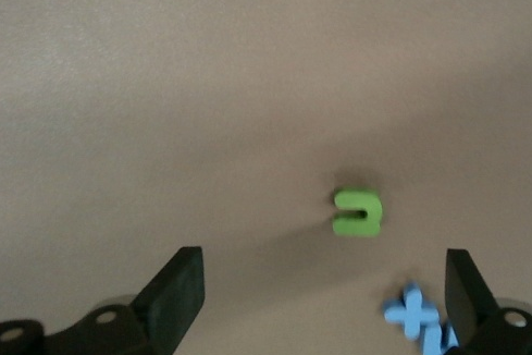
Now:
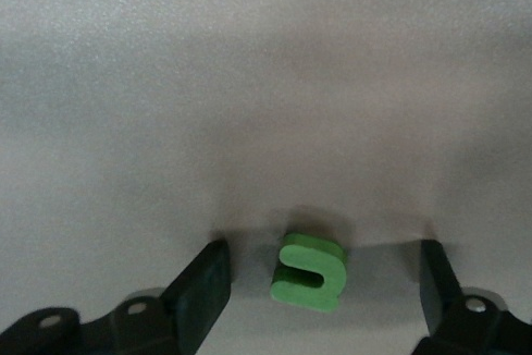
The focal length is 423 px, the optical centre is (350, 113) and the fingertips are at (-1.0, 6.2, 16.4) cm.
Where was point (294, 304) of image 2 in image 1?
[349, 234]
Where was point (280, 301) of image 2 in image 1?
[340, 233]
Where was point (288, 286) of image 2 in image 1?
[344, 222]
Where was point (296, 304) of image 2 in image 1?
[350, 234]
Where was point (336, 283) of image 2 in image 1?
[376, 214]
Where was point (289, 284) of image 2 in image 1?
[344, 220]
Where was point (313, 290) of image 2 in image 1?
[361, 221]
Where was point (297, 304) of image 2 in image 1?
[351, 233]
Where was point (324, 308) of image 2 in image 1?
[371, 234]
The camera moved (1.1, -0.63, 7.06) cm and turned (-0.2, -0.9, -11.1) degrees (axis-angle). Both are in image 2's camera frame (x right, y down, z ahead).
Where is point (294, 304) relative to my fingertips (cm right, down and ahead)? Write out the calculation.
Same point in image 1: (349, 234)
Lens distortion: small
With the camera's turn undone = (349, 234) rotated by (0.2, 0.9, 11.1) degrees = (332, 231)
Disparity in y = 231 - 304 = -73 px
Pixels from centre = 231 - 113 = 118 px
Depth = (focal length × move down - pixels from centre × move ahead) / disparity = (423 × (-0.63) - 118 × 7.06) / (-73) = (-266.49 - 833.08) / (-73) = -1099.57 / (-73) = 15.1 cm
Right of the camera = (x - centre x) × depth / focal length = (294 - 350) × 15.1 / 423 = -2.0 cm
Down from the camera = (y - centre y) × depth / focal length = (304 - 113) × 15.1 / 423 = 6.8 cm
From the fingertips = (right, down, depth) - fingertips = (-2.0, 6.8, 15.1) - (-1.0, 6.2, 16.4) = (-1.0, 0.6, -1.3) cm
Would the fingertips close on that exact spot? yes
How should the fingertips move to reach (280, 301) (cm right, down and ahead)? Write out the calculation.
Same point in image 1: (340, 233)
Lens distortion: small
With the camera's turn undone = (340, 233) rotated by (0.2, 0.9, 11.1) degrees = (324, 228)
Disparity in y = 228 - 301 = -73 px
Pixels from centre = 228 - 113 = 115 px
Depth = (focal length × move down - pixels from centre × move ahead) / disparity = (423 × (-0.63) - 115 × 7.06) / (-73) = (-266.49 - 811.9) / (-73) = -1078.39 / (-73) = 14.8 cm
Right of the camera = (x - centre x) × depth / focal length = (280 - 350) × 14.8 / 423 = -2.4 cm
Down from the camera = (y - centre y) × depth / focal length = (301 - 113) × 14.8 / 423 = 6.6 cm
From the fingertips = (right, down, depth) - fingertips = (-2.4, 6.6, 14.8) - (-1.0, 6.2, 16.4) = (-1.4, 0.4, -1.6) cm
Would the fingertips close on that exact spot? yes
